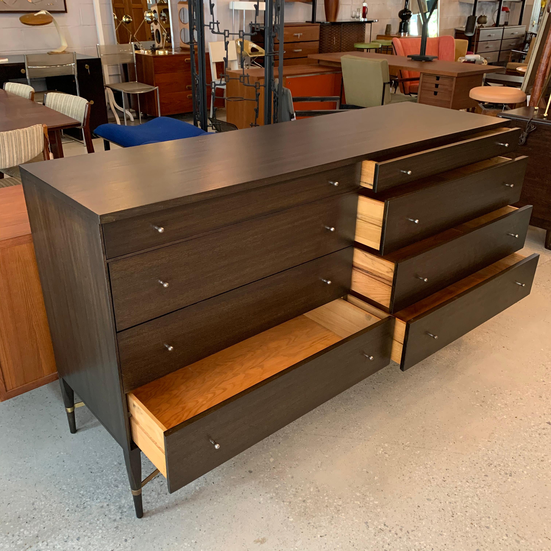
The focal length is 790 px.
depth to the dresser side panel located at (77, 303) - 202 cm
